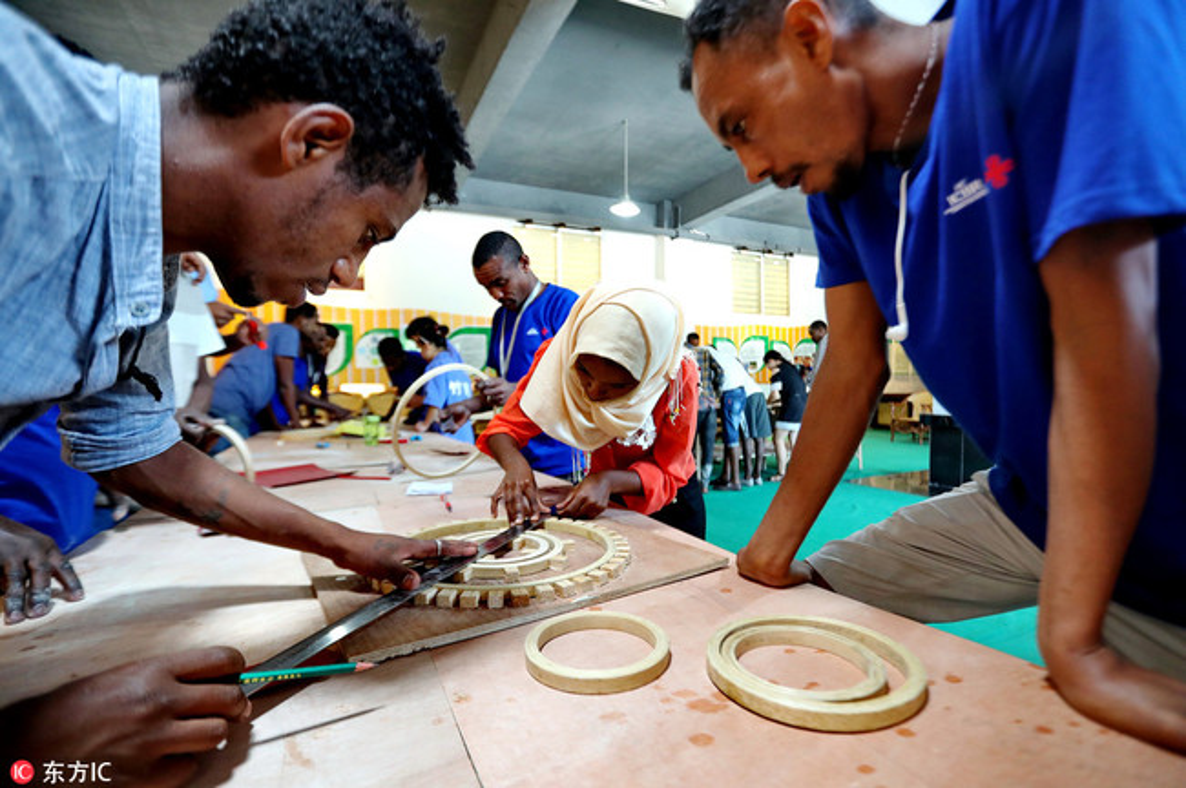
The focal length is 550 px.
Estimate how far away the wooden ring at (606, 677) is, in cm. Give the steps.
Edge pixels: (524, 652), (671, 652)
True size ≈ 22.8 cm
Size in the image = 671 − 524 = 147 px
Distance = focal length × true size / size in the image = 550 × 22.8 / 147 = 85.3 cm
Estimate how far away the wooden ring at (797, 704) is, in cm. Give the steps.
Edge pixels: (706, 661), (929, 686)
True size ≈ 31.2 cm
Size in the image = √((929 − 706)² + (686 − 661)²) = 224 px
Distance = focal length × true size / size in the image = 550 × 31.2 / 224 = 76.6 cm
